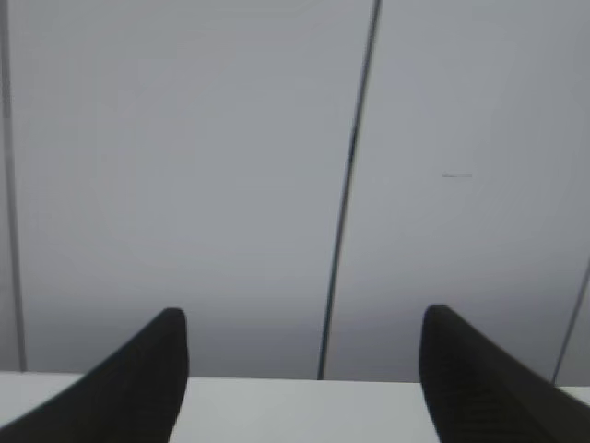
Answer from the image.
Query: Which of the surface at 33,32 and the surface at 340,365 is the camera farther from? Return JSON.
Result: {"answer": "surface at 340,365"}
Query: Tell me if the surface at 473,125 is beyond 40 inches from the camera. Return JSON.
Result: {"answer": false}
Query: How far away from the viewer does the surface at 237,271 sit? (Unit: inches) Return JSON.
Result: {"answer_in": 21.2}
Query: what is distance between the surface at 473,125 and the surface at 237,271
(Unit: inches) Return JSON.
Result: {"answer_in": 12.6}
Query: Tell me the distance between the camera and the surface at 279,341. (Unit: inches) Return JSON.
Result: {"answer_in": 22.7}
